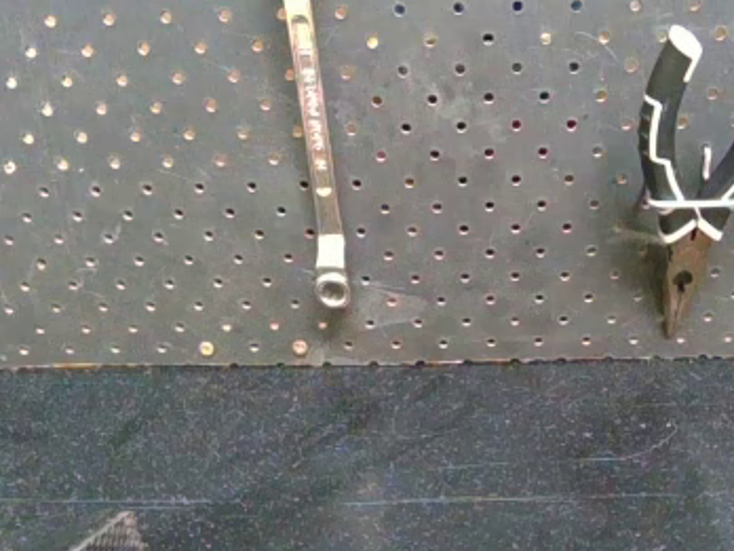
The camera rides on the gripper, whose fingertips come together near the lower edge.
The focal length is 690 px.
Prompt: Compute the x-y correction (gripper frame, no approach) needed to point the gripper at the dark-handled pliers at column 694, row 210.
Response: right by 9.1 centimetres, down by 2.8 centimetres

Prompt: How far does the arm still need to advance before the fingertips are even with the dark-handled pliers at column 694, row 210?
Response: 22.5 centimetres

